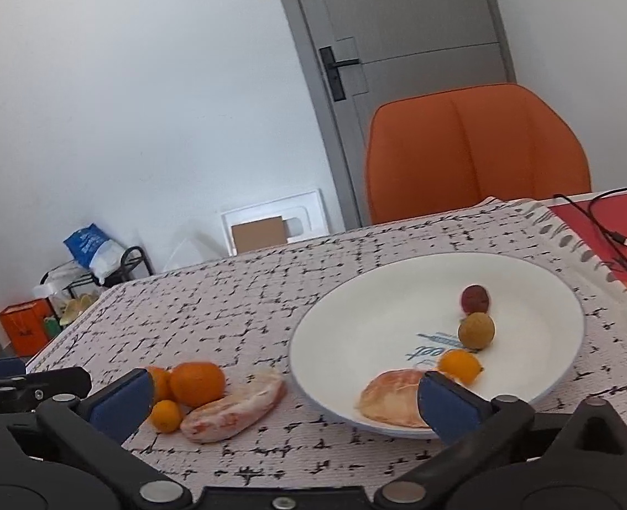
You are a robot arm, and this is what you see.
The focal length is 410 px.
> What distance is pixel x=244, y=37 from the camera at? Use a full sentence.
Judging by eye, pixel x=244, y=37 is 1.6 meters from the camera.
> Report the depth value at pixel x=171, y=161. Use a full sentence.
The range from the camera to pixel x=171, y=161 is 1.8 meters.
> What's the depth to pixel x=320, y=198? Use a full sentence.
The camera is separated from pixel x=320, y=198 by 1.8 meters.
